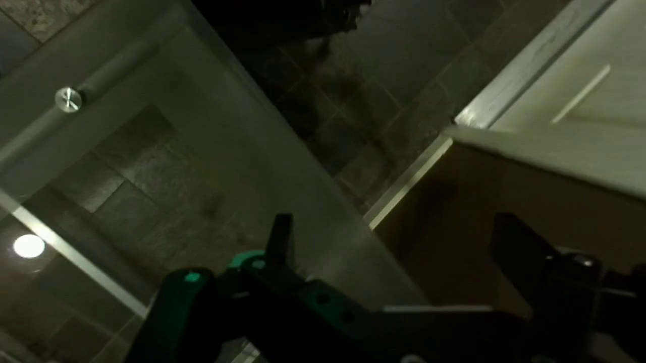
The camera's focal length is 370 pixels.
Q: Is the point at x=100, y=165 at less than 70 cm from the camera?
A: No.
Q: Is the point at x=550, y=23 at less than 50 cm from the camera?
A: No.
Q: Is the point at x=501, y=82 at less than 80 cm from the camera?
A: No.
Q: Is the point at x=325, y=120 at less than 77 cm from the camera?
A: No.
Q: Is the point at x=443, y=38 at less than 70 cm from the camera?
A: No.
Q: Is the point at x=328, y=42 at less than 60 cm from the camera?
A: No.
